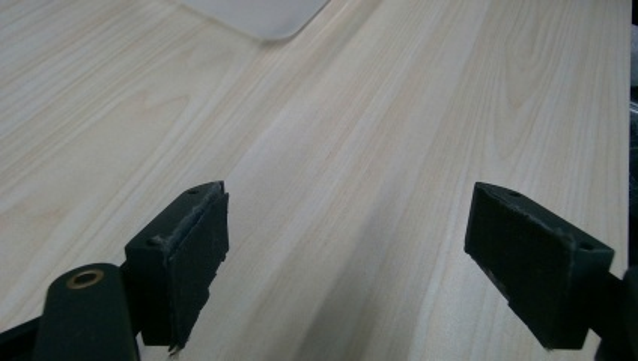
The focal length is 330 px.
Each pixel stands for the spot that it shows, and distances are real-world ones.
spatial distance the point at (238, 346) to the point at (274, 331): 0.6 inches.
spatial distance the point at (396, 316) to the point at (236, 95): 5.5 inches.
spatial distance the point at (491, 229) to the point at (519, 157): 4.7 inches.
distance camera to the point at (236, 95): 7.2 inches.
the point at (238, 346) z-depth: 4.9 inches.
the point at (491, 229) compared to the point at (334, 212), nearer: The point at (491, 229).
